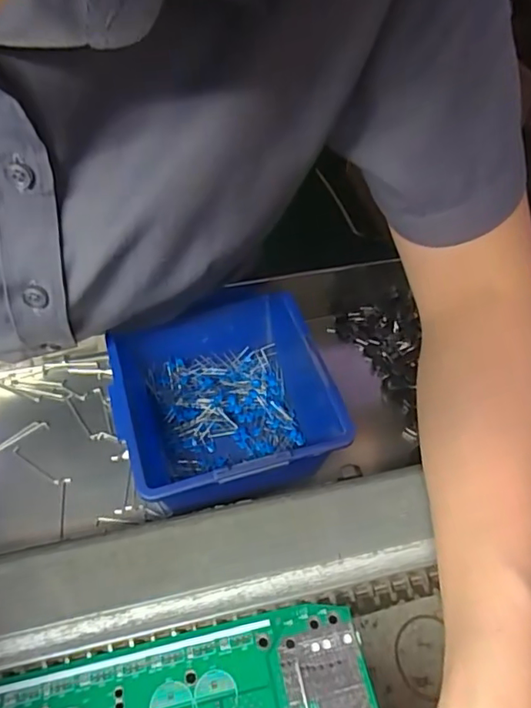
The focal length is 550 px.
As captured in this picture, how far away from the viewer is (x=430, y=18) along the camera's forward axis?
0.22 metres

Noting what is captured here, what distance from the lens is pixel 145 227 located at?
0.24 metres

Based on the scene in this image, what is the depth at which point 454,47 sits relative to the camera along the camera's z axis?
0.23 metres

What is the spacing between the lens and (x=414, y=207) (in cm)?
27.1

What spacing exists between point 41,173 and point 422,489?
9.02 inches

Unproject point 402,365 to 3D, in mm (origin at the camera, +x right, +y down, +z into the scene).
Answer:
(96, 8, 386)

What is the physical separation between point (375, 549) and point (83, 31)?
243 mm

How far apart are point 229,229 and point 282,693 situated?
0.686ft

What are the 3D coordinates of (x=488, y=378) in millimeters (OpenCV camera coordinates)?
(107, 12, 263)

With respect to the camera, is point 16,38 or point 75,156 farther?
point 75,156

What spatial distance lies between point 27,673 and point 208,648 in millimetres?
80

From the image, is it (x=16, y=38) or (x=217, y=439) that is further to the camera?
(x=217, y=439)

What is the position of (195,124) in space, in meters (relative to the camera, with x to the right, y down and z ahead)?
(-0.028, -0.093, 0.221)

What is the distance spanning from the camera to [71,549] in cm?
26.0

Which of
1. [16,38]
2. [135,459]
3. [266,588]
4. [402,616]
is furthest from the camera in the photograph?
[402,616]

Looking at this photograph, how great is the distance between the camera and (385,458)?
1.230 feet

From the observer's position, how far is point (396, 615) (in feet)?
1.16

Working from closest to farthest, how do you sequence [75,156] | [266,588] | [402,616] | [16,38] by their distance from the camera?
[16,38] < [75,156] < [266,588] < [402,616]

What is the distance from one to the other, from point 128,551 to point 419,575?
6.77 inches

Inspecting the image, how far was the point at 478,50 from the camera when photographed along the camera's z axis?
0.770ft

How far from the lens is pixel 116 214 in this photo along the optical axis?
235mm

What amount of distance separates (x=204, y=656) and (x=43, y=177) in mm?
219

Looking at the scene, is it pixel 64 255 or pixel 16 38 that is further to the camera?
pixel 64 255
